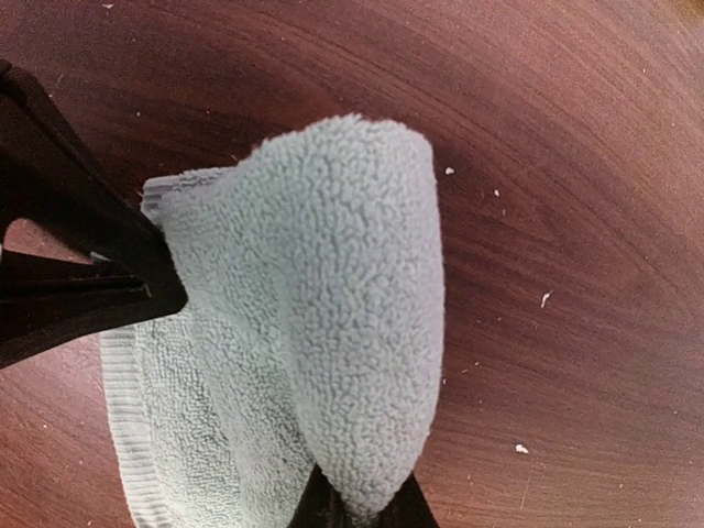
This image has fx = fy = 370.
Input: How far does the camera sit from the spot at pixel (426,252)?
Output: 7.5 cm
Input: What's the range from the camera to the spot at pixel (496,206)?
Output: 13.8 cm
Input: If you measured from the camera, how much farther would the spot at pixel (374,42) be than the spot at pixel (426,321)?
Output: 5.4 cm
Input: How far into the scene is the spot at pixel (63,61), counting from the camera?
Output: 10.5 cm
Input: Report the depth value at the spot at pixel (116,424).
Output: 10.5 cm
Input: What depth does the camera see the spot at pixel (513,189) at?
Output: 13.9 cm
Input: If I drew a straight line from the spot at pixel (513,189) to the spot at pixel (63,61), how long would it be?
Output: 19.5 cm
